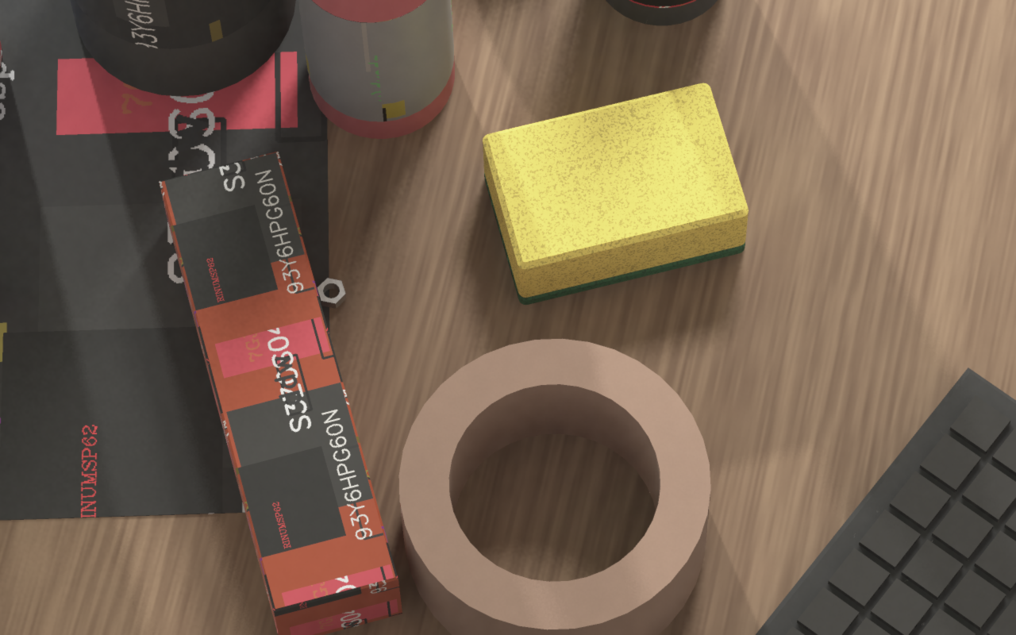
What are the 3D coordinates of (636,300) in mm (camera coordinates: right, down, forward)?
(49, -6, 1505)

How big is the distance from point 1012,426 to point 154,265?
1.083 feet

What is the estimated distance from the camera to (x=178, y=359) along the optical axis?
4.914ft

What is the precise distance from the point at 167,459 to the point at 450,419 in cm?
11.7

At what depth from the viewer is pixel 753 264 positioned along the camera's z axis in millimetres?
1510

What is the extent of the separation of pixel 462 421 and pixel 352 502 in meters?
0.049

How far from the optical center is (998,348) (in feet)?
4.905

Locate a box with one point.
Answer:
[281,398]

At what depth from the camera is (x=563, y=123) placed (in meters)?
1.496

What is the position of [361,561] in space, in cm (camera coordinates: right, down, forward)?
(-5.2, 8.7, 142.3)

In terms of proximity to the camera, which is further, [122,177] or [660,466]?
[122,177]

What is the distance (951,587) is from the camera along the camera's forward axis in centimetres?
144.2

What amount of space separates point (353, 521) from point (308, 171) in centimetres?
16.5

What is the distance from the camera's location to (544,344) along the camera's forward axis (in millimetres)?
1446

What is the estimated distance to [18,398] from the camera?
1492mm

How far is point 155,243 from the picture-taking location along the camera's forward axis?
4.978ft
